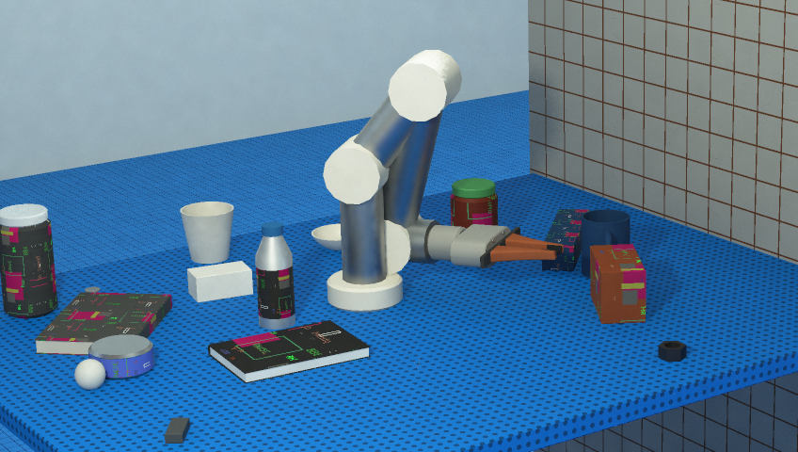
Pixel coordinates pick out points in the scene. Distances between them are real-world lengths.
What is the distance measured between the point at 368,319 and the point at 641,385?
44.7 cm

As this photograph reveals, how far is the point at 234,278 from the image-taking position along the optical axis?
285.6cm

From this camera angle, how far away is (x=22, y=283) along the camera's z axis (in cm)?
278.0

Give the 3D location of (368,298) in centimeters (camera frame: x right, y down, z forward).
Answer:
(-4.3, 10.2, 277.4)

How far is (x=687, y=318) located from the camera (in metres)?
2.717

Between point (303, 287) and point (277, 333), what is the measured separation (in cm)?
23.8

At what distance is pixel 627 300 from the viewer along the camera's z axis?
2.697m

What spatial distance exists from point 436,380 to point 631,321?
0.337 meters

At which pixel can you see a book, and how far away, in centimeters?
(102, 320), 272.2 centimeters

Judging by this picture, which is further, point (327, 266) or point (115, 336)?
point (327, 266)

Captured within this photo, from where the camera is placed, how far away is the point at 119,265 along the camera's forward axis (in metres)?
3.028

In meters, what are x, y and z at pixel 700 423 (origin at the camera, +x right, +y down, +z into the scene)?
(0.492, 0.322, 3.193)

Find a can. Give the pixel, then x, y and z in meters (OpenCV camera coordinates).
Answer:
(123, 356), at (-0.358, 0.170, 2.548)

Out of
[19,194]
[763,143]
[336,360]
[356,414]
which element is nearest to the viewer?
[356,414]

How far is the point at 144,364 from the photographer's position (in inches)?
101.02

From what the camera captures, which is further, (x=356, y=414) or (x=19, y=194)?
(x=19, y=194)

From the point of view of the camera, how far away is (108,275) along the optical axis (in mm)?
2980

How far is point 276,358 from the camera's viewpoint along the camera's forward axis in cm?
257.6

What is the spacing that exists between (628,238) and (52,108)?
3.475 m
